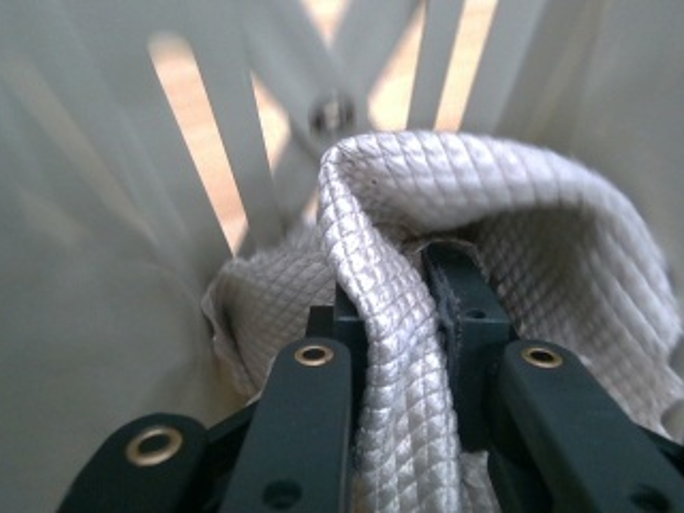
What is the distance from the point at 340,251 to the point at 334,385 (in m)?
0.027

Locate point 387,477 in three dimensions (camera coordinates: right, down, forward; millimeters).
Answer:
(8, 36, 76)

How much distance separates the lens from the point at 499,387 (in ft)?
0.239

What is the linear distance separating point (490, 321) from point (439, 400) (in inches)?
0.62

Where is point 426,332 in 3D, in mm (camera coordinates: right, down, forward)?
(15, 14, 84)

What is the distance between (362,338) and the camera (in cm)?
8.2

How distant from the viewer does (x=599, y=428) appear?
0.185 ft

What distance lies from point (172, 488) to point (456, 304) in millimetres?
52

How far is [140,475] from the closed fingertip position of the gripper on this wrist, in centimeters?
7.2

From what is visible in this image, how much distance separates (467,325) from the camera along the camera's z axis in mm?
76

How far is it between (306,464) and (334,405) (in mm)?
11

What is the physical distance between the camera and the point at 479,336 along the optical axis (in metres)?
0.077

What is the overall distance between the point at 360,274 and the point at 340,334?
0.036 feet

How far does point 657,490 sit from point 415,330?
0.042m

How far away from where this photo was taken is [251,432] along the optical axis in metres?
0.057

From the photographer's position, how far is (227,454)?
6.7 centimetres

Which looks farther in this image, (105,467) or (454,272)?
(454,272)

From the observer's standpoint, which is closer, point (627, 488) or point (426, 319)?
point (627, 488)

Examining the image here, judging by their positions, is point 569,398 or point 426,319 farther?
point 426,319

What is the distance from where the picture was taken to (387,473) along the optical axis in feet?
0.250

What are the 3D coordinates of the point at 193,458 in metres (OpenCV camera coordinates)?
(-0.018, 0.025, 0.057)

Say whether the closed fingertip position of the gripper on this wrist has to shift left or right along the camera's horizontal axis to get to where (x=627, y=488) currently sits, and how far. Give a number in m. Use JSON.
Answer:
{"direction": "right", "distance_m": 0.017}

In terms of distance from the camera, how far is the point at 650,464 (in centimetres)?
5.1

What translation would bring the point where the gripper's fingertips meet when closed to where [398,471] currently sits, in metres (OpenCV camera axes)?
(-0.004, 0.028, -0.037)
